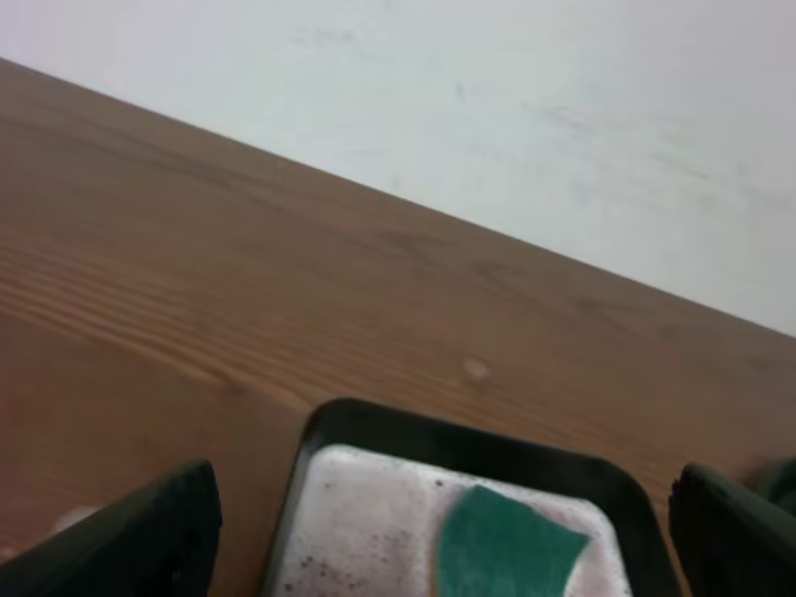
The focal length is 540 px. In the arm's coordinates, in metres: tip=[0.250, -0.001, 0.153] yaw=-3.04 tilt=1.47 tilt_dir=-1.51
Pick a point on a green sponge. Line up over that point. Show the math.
Green sponge: at (506, 554)
Where the gripper would land: below the picture
Error right in the picture ≈ 0.075 m
Error up in the picture ≈ 0.083 m
Picture right, in the arm's axes = (cos(yaw), sin(yaw)) = (cos(-3.04), sin(-3.04)) = (-0.995, -0.101)
Picture up, in the arm's axes = (-sin(yaw), cos(yaw)) = (0.101, -0.995)
Move = error right · picture right + error up · picture up = 0.075 · (-0.995, -0.101) + 0.083 · (0.101, -0.995) = (-0.066, -0.090) m
Target = tip + move = (0.250, -0.001) + (-0.066, -0.090) = (0.184, -0.091) m
Distance to move = √((-0.066)² + (-0.090)²) = 0.112 m
Lined up before the move (within 0.02 m)? 0.112 ≥ 0.02, so no
